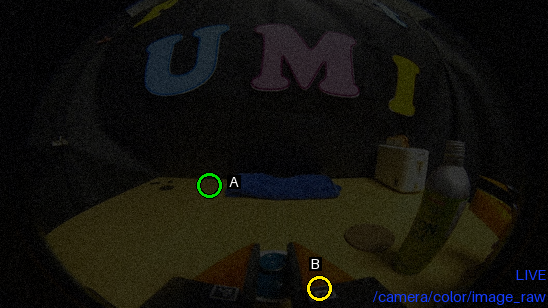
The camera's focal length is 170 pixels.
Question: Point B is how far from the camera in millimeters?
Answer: 56

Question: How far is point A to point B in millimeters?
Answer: 513

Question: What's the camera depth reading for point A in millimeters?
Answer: 511

